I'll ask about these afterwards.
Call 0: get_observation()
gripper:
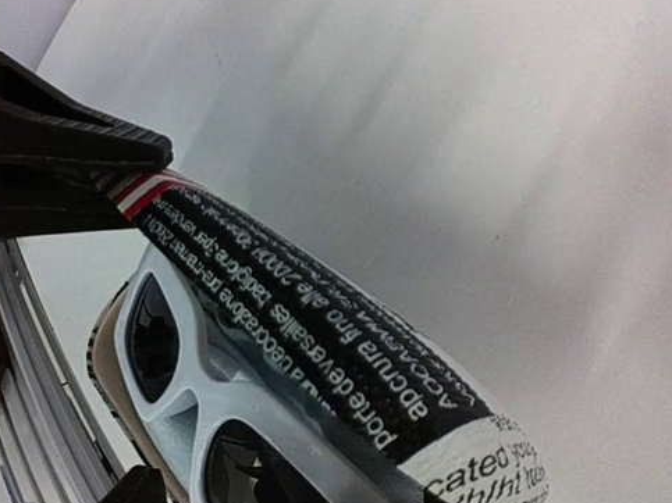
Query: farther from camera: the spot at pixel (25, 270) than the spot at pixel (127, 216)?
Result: yep
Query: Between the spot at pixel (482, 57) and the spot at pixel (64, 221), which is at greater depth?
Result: the spot at pixel (482, 57)
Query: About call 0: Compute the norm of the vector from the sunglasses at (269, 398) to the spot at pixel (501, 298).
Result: 83 millimeters
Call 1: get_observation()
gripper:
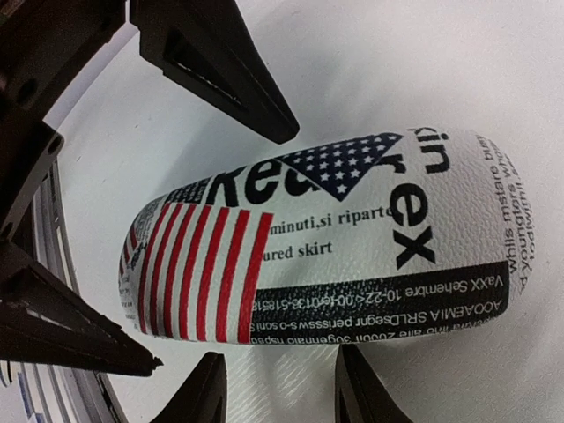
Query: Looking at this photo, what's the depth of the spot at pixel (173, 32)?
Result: 90 millimeters
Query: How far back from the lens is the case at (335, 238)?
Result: 77 millimeters
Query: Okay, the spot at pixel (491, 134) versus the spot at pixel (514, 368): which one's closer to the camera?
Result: the spot at pixel (514, 368)
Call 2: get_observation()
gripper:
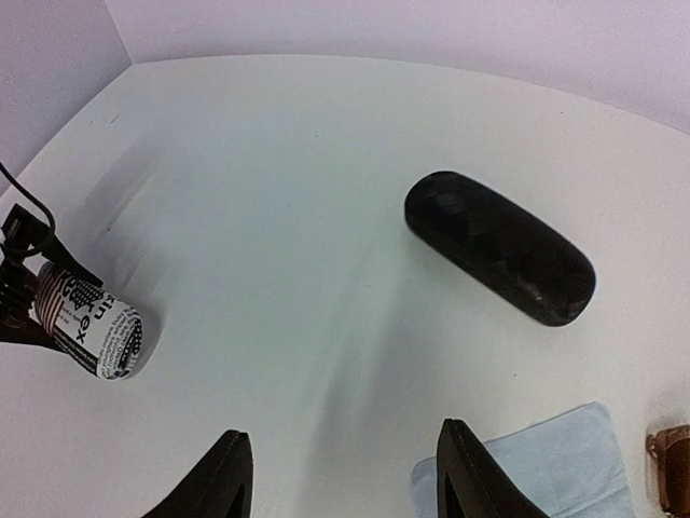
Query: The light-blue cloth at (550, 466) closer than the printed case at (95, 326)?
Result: yep
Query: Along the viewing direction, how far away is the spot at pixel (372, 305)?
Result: 263 millimeters
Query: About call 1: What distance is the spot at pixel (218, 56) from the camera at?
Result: 86 millimeters
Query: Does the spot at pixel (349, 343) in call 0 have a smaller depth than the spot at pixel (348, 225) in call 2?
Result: yep
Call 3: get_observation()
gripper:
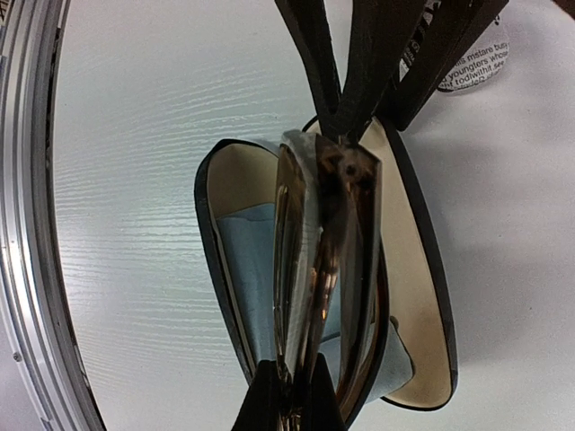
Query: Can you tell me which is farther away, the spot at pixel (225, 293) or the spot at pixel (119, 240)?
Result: the spot at pixel (119, 240)
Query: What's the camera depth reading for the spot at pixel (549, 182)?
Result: 138 millimeters
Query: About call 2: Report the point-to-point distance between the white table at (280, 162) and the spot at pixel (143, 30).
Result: 527 millimeters
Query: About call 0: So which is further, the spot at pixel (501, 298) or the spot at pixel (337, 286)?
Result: the spot at pixel (501, 298)
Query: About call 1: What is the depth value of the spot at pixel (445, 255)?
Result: 65 millimeters
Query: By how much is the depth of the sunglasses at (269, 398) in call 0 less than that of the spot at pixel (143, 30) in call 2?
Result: 479 millimeters
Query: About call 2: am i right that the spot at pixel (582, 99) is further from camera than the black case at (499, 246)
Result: yep
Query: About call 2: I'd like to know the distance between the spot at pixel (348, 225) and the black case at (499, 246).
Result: 125 millimeters
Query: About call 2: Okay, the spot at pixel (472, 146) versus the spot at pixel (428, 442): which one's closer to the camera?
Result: the spot at pixel (428, 442)
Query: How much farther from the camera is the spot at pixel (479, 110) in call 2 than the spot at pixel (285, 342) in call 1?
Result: 304 millimeters
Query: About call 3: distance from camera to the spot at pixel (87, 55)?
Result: 194 millimeters
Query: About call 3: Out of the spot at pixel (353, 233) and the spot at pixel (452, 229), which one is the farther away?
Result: the spot at pixel (452, 229)
